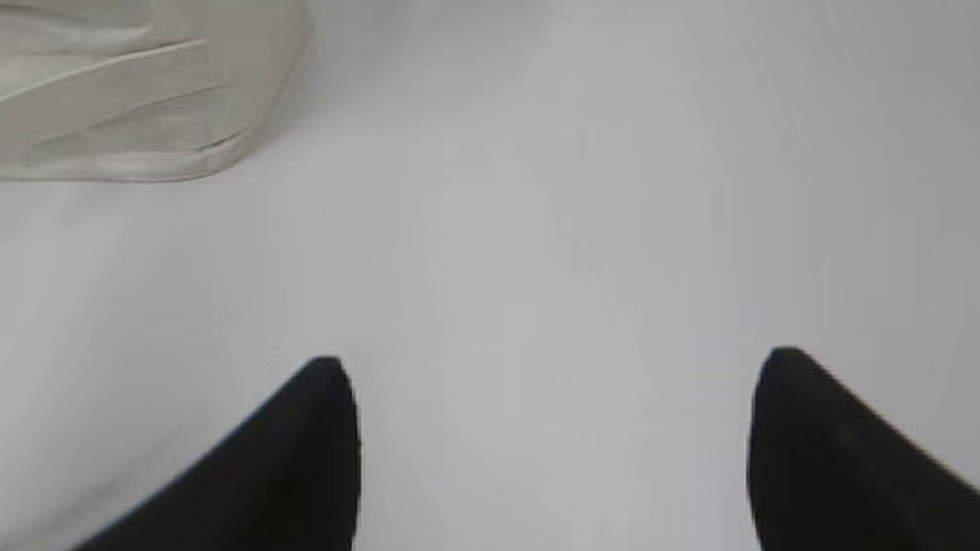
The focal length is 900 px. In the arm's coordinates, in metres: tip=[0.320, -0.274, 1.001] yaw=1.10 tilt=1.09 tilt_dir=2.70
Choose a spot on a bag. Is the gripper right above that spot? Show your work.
Bag: pixel (120, 34)
Going straight down, the gripper lands: below the image
Error right in the image ≈ -0.168 m
Error up in the image ≈ 0.226 m
Image right, in the arm's axes = (cos(yaw), sin(yaw)) = (cos(1.10), sin(1.10)) = (0.454, 0.891)
Image up, in the arm's axes = (-sin(yaw), cos(yaw)) = (-0.891, 0.454)
Move = error right × image right + error up × image up = -0.168 × (0.454, 0.891) + 0.226 × (-0.891, 0.454) = (-0.278, -0.047) m
Goal = tip + move = (0.320, -0.274) + (-0.278, -0.047) = (0.042, -0.321) m
Distance to move = √((-0.278)² + (-0.047)²) = 0.282 m
Lined up (within 0.02 m)? 0.282 ≥ 0.02, so no
